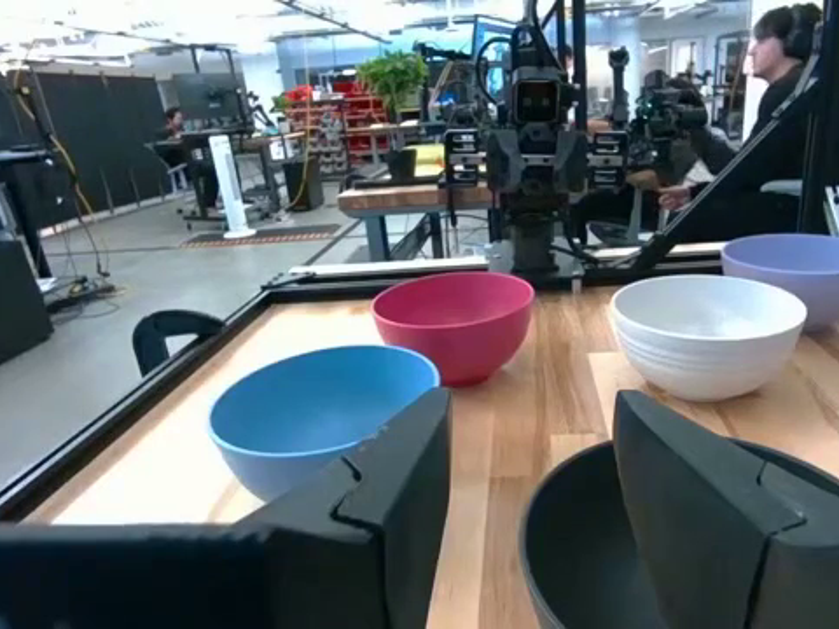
### Looking at this frame, how far are the fingertips from the blue bowl at [318, 400]?
352 millimeters

### Is the black round bowl at [582, 566] further left than the gripper is? Reply YES or NO.
NO

### What vertical correction in the tool frame aligns the tool tip with the black round bowl at [582, 566]?
141 millimeters down

### Check whether the red bowl at [462, 339] sits less than 180 millimeters away from the jaw tips. Reply YES or NO.
NO

